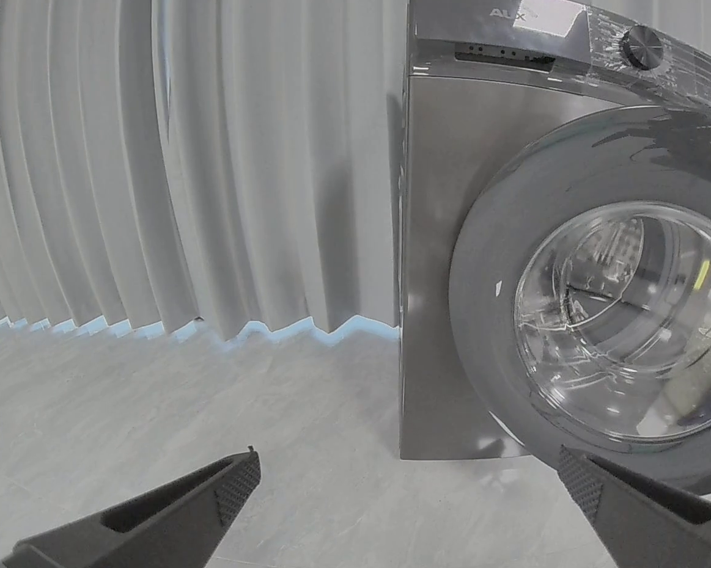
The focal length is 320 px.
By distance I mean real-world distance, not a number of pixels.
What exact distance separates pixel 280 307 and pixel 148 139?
70.7 centimetres

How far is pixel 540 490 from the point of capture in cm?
53.0

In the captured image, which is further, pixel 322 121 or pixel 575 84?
pixel 322 121

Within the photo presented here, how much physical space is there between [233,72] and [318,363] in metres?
0.889

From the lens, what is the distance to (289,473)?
25.41 inches

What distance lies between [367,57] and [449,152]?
23.39 inches

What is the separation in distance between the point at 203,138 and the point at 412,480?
3.502 feet

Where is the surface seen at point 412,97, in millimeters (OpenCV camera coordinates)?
(61, -218, 336)

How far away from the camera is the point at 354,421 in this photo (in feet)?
2.541

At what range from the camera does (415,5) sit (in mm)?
284

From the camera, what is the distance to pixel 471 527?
491 millimetres

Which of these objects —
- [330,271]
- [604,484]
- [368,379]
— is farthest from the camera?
[330,271]

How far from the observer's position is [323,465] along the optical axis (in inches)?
25.97

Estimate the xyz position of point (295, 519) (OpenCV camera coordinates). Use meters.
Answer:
(-0.134, 0.468, 0.545)

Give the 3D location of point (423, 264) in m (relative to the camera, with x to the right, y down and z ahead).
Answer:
(0.092, -0.027, 0.429)

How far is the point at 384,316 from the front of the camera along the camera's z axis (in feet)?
3.552

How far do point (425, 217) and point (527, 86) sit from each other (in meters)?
0.207

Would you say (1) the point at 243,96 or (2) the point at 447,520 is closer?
(2) the point at 447,520

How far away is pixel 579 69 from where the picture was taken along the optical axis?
28.0cm

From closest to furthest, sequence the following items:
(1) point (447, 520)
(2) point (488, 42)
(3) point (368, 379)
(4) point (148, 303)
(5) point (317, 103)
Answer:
(2) point (488, 42)
(1) point (447, 520)
(5) point (317, 103)
(3) point (368, 379)
(4) point (148, 303)

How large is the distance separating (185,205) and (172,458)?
0.715 m

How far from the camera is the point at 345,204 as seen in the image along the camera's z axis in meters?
0.948
